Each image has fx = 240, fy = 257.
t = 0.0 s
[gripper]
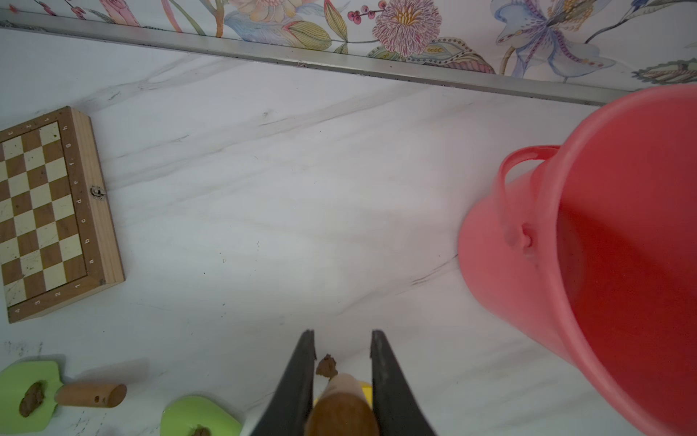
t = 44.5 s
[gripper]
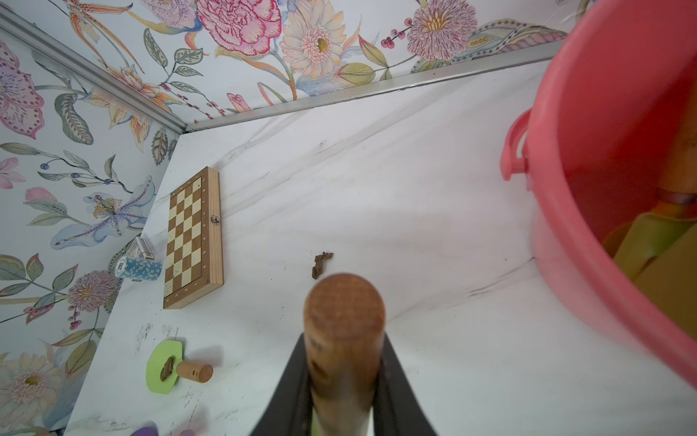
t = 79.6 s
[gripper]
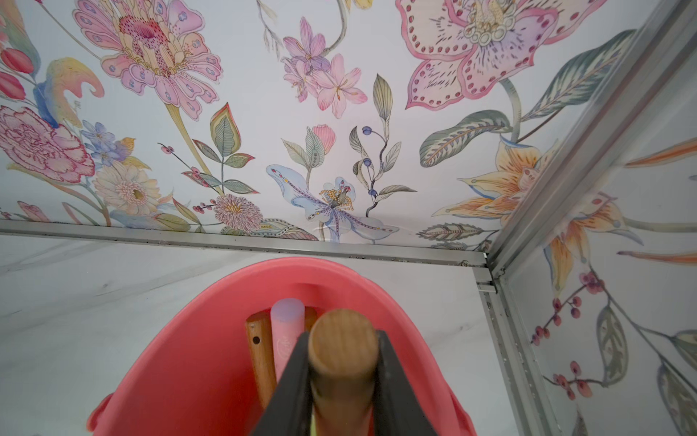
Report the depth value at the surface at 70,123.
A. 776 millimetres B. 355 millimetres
B
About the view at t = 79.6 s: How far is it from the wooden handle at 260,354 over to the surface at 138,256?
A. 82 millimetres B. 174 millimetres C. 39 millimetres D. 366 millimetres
D
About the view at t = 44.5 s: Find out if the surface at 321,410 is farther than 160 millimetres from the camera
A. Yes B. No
B
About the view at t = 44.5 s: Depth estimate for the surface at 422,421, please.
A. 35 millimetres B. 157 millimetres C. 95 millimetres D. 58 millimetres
D
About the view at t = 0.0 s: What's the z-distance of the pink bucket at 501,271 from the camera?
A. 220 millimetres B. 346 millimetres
A
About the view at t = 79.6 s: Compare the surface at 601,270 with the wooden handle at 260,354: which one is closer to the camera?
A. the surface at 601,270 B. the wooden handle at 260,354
B
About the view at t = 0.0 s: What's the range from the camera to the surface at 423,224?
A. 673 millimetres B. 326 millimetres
B
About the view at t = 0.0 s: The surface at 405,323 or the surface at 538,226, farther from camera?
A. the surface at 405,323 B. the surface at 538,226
A
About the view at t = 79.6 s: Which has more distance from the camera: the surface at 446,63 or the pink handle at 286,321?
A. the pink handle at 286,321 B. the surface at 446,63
B
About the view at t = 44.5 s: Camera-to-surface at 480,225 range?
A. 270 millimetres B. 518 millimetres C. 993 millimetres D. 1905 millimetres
A
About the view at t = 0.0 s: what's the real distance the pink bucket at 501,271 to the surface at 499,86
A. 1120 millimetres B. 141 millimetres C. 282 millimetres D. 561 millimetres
C
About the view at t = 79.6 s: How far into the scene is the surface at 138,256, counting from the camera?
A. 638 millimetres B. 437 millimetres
B
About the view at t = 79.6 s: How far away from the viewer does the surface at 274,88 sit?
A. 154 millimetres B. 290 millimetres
B
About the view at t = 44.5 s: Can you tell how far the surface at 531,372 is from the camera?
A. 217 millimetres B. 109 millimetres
A
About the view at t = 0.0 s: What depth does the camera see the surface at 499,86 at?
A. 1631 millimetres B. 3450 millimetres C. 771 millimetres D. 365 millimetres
D
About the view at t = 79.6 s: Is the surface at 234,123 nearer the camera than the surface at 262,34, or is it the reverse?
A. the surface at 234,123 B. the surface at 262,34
B
